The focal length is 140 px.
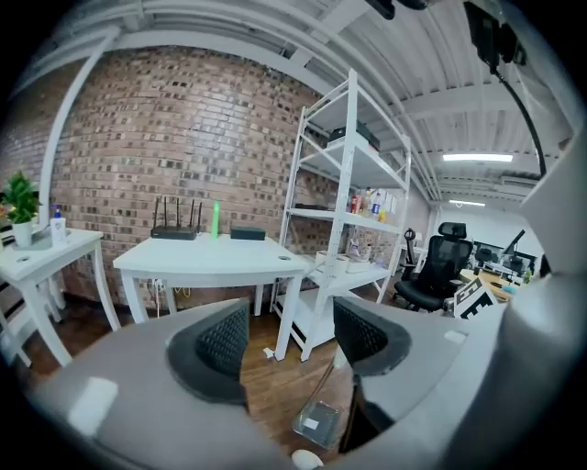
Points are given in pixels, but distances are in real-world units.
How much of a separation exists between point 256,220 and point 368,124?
1240 mm

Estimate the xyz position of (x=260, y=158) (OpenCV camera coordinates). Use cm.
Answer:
(-27.1, -58.4, 100.8)

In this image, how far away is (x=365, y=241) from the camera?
195.3cm

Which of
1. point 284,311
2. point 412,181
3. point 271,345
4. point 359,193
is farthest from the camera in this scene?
point 412,181

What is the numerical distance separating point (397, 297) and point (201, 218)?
2935mm

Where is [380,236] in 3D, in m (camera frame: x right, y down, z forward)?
(1.497, 0.078, 2.196)

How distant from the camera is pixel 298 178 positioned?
1209 millimetres

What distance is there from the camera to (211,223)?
928mm

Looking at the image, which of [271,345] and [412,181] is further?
[412,181]

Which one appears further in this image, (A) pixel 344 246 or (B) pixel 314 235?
(A) pixel 344 246

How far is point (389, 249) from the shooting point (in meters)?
2.515

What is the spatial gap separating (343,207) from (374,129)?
3.066ft

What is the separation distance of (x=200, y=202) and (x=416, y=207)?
490.0cm

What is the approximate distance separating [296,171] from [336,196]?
0.583 meters

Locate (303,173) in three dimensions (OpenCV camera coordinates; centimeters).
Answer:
(8.1, -54.4, 122.0)

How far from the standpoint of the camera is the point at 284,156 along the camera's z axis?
1.105 m

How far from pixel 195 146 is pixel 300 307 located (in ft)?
5.028

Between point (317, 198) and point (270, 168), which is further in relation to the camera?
point (317, 198)

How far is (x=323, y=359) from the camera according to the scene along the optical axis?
0.783m

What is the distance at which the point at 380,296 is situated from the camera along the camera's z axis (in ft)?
4.422

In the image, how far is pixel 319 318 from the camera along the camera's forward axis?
74.0cm

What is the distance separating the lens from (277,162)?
42.78 inches

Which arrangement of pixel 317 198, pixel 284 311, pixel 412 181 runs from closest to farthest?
pixel 284 311, pixel 317 198, pixel 412 181
